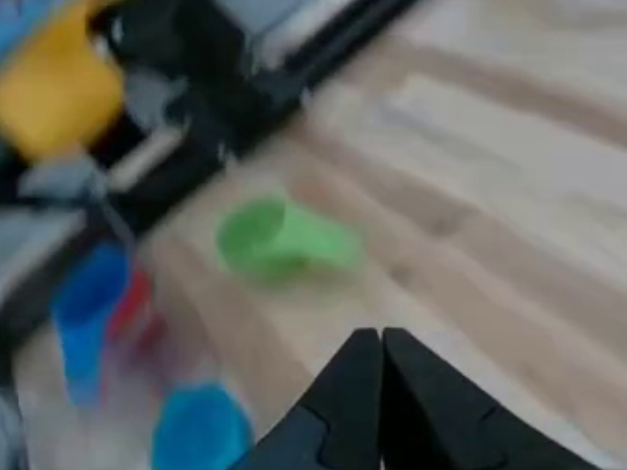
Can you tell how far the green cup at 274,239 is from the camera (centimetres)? 46.3
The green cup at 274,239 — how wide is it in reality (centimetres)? 6.4
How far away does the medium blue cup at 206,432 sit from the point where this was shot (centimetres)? 41.3
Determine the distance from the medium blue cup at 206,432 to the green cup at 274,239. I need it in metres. 0.150
